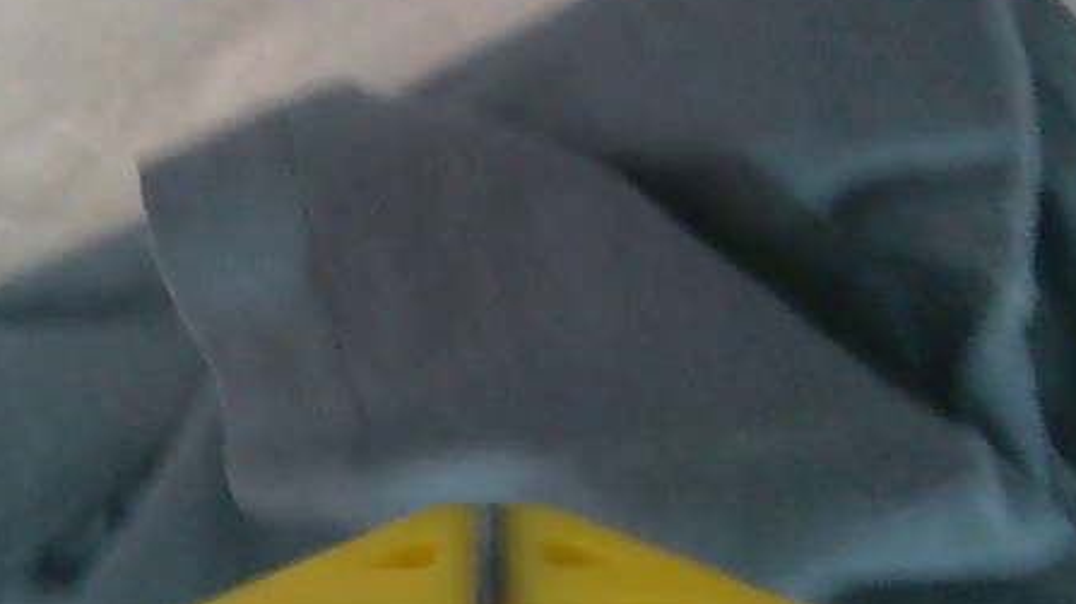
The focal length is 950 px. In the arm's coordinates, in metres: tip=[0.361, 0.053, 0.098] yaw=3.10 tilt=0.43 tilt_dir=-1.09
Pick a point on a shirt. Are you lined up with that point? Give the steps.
Shirt: at (535, 318)
Where the gripper would land: (550, 428)
Offset right in the picture ≈ -0.003 m
Offset up in the picture ≈ 0.014 m
Picture right, in the arm's axes = (cos(yaw), sin(yaw)) = (cos(3.10), sin(3.10)) = (-0.999, 0.042)
Picture up, in the arm's axes = (-sin(yaw), cos(yaw)) = (-0.042, -0.999)
Move = offset right * picture right + offset up * picture up = -0.003 * (-0.999, 0.042) + 0.014 * (-0.042, -0.999) = (0.002, -0.014) m
New position = tip + move = (0.361, 0.053) + (0.002, -0.014) = (0.363, 0.039) m
Length of the move = sqrt(0.002^2 + (-0.014)^2) = 0.014 m
Lined up (within 0.02 m)? 0.014 < 0.02, so yes
